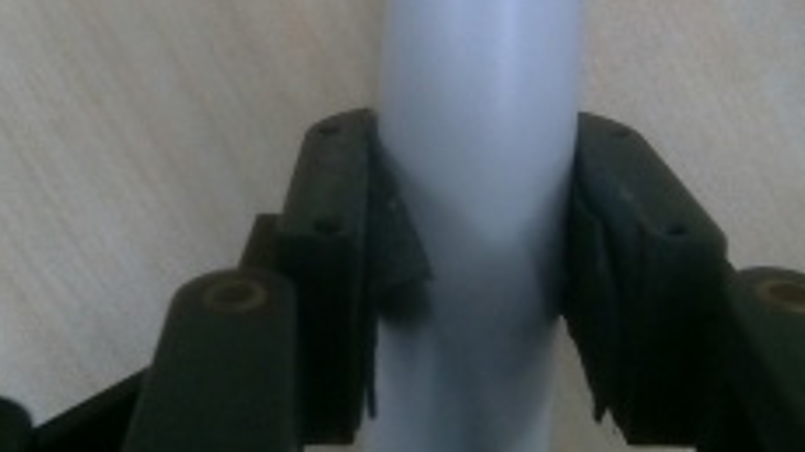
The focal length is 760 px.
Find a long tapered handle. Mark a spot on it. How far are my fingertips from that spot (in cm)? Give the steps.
Where the fingertips would meet: pixel (454, 163), depth ≈ 11.2 cm
Long tapered handle: pixel (477, 29), depth ≈ 8.5 cm
Ahead = object depth − fingertip depth = 8.5 − 11.2 = -2.7 cm
Right of the fingertips ≈ 0.1 cm
Down from the fingertips ≈ -1.6 cm
Total distance = √(ahead² + right² + down²) = √((-2.7)² + 0.1² + (-1.6)²) = 3.1 cm
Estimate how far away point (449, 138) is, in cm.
8.7
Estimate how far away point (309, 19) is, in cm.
12.0
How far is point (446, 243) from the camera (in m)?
0.088
